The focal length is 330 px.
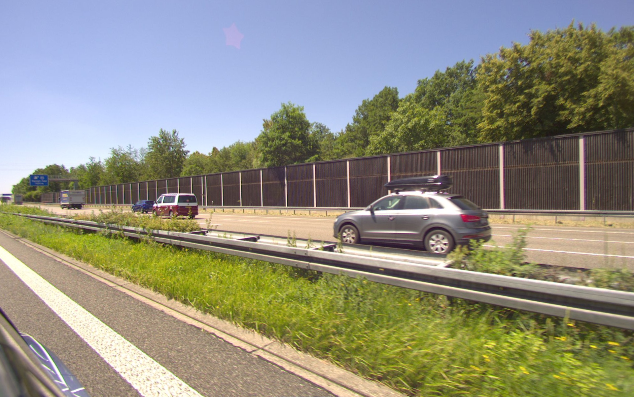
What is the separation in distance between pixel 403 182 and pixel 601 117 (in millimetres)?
12490

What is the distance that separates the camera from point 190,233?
27.4ft

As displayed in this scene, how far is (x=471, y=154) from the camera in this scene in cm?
2225

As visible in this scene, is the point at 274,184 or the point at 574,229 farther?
the point at 274,184

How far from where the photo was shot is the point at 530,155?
65.7 ft

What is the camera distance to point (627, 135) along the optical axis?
1717 cm

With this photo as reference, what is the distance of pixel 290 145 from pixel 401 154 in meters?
13.1

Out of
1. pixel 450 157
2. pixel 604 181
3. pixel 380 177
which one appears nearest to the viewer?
pixel 604 181

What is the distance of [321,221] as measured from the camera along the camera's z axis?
23.2 m

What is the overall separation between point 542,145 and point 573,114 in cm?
232

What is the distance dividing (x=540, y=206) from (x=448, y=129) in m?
8.90

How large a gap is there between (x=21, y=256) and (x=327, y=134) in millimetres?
71287

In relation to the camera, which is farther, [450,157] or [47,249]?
[450,157]

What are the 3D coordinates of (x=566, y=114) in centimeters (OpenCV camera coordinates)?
(1501, -475, 1944)

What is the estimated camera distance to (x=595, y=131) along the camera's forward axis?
19.5m

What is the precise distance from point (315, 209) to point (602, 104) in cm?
1978

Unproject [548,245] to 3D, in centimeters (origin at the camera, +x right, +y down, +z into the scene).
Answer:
(456, 90, 636)

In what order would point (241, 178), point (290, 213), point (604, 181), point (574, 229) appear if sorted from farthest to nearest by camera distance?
point (241, 178) → point (290, 213) → point (604, 181) → point (574, 229)

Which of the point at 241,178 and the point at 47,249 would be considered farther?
the point at 241,178

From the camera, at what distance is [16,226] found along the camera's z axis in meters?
18.2

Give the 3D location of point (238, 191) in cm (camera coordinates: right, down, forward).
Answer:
(-897, -72, 3994)

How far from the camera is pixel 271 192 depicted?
118 ft

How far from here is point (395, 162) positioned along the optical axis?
25985 millimetres
